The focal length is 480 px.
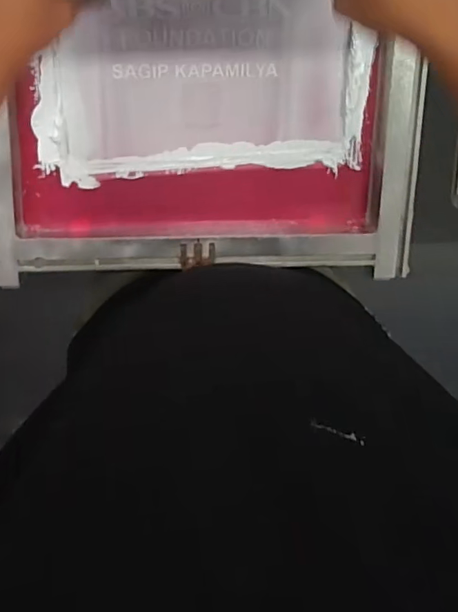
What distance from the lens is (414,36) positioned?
291 mm

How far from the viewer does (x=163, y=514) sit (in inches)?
20.41

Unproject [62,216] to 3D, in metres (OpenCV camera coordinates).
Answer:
(-0.191, -0.105, 0.522)

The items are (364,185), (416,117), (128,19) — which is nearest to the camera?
(128,19)

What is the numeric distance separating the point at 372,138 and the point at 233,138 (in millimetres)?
156

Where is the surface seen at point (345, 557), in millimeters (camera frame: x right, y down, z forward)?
(94, 196, 519)

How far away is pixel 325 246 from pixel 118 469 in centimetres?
31.2

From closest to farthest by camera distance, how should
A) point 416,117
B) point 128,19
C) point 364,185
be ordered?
point 128,19, point 416,117, point 364,185

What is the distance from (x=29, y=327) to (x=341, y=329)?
56.7cm

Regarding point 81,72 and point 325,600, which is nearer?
point 81,72

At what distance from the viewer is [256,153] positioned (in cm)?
52.3

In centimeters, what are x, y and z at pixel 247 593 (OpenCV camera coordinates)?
(0.9, 22.7, 51.8)

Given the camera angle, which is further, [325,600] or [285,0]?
[325,600]

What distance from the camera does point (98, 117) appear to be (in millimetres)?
474

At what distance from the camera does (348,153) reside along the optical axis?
537 mm

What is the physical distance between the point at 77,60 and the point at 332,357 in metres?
0.405

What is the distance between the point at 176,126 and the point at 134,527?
1.261 ft

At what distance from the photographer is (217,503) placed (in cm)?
53.1

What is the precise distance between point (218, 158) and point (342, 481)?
0.330m

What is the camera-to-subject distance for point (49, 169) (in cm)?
49.4

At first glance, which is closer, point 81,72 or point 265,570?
point 81,72

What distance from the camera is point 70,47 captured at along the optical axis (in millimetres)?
429

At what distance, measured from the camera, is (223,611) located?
0.510 m
